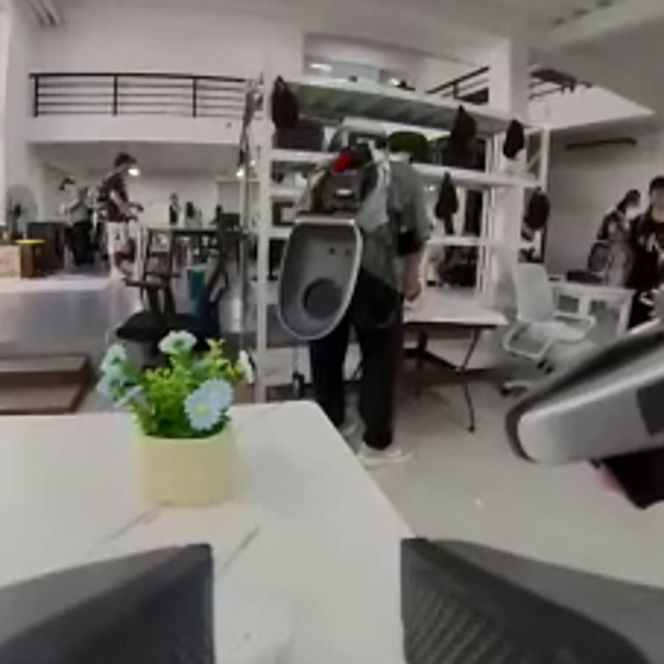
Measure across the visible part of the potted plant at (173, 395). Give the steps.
Physical span ≈ 19.4 cm
Edge pixels: (156, 501), (184, 330)
Span in pixels = sqrt((184 - 156)^2 + (501 - 330)^2) = 173 px
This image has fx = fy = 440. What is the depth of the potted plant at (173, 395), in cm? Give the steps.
Distance = focal length * physical span / span in pixels = 440 * 19.4 / 173 = 49.3 cm
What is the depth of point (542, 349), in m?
2.417
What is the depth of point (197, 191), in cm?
747.4
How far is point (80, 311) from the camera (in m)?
3.835
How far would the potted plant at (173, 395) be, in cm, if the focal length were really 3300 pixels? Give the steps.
Distance = focal length * physical span / span in pixels = 3300 * 19.4 / 173 = 370.1 cm
